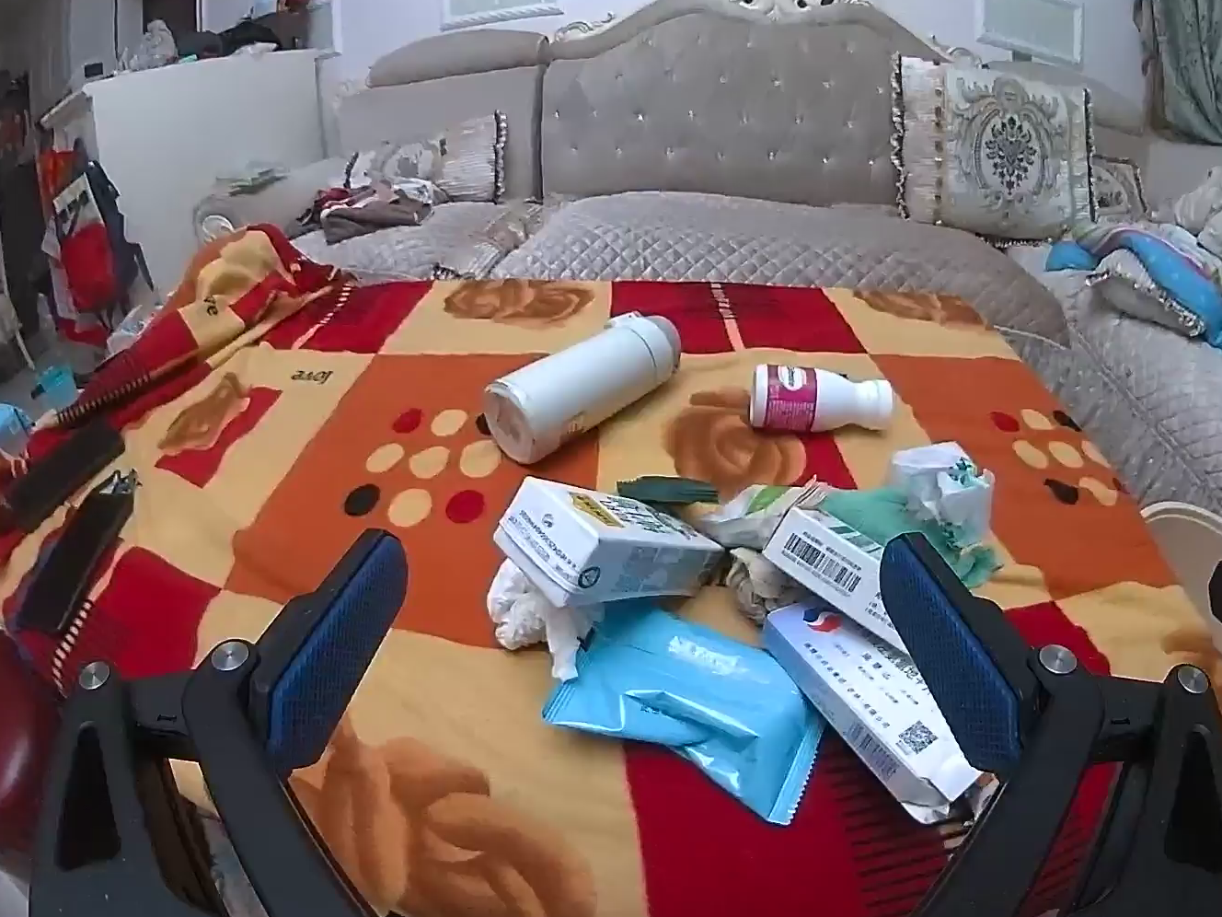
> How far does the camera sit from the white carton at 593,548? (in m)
0.208 m.
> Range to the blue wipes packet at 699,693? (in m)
0.218 m.
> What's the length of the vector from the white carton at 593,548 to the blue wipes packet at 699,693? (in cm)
8.4 cm.
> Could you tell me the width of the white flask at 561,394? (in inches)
2.3 in.
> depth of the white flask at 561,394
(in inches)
15.5 in.
